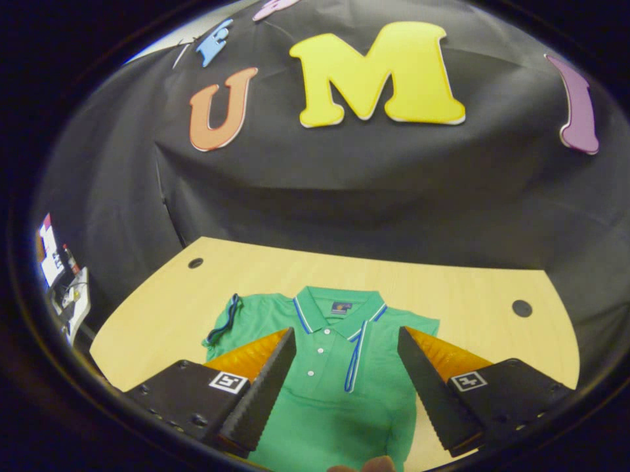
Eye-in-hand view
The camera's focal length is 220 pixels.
- how far behind the wooden table at 482,327, depth-wise, is the spot at 353,122, in meters?
- Approximately 0.115 metres
- How much is the distance from the spot at 310,255 to the wooden table at 482,327, in meters?
- Approximately 0.449 metres
- ok so the spot at 314,219 and the spot at 394,264, which one is further away from the camera in this shot
- The spot at 314,219
- How far from the camera would you say the spot at 378,140 is, in meters?
- Approximately 0.367 metres
- How much further from the lens than the spot at 348,330 is the spot at 310,255, in meters?
- Approximately 0.236 metres
